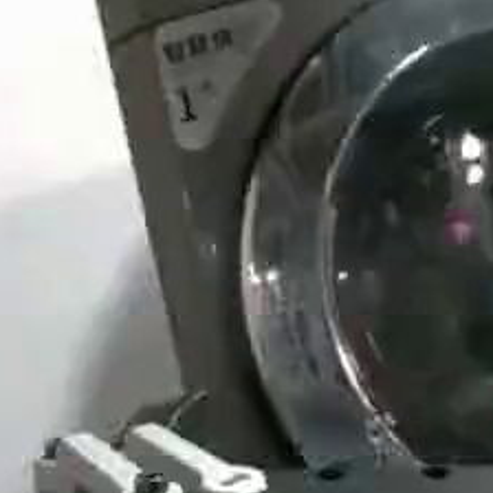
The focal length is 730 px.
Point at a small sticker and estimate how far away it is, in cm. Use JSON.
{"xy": [210, 45], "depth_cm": 64.5}
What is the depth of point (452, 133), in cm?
69.5
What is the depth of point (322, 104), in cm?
63.3
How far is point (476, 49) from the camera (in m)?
0.658
